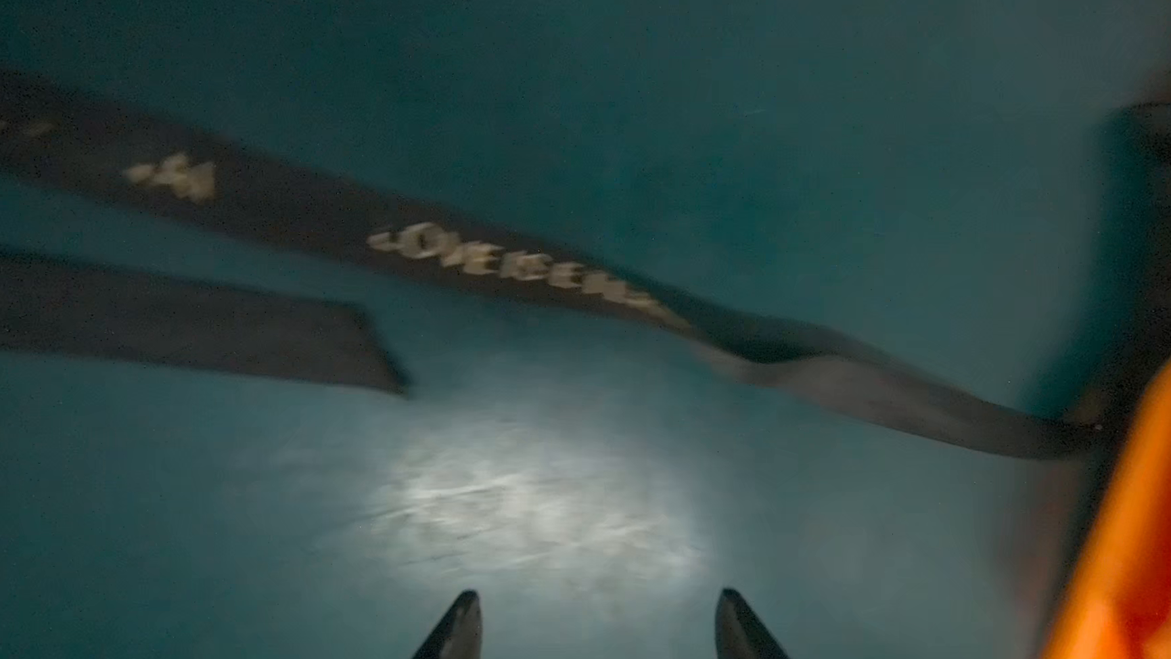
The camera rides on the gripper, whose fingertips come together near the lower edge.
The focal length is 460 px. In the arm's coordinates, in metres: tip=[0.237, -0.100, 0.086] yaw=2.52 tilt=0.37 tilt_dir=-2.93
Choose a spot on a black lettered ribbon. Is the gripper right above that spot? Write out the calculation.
Black lettered ribbon: pixel (113, 173)
Spot straight below the gripper: (534, 464)
Gap right in the image ≈ -0.115 m
Gap up in the image ≈ 0.091 m
Image right, in the arm's axes = (cos(yaw), sin(yaw)) = (cos(2.52), sin(2.52)) = (-0.813, 0.582)
Image up, in the arm's axes = (-sin(yaw), cos(yaw)) = (-0.582, -0.813)
Move = gap right · image right + gap up · image up = -0.115 · (-0.813, 0.582) + 0.091 · (-0.582, -0.813) = (0.041, -0.141) m
Goal = tip + move = (0.237, -0.100) + (0.041, -0.141) = (0.278, -0.241) m
Length of the move = √(0.041² + (-0.141)²) = 0.147 m
Lined up (within 0.02 m)? 0.147 ≥ 0.02, so no
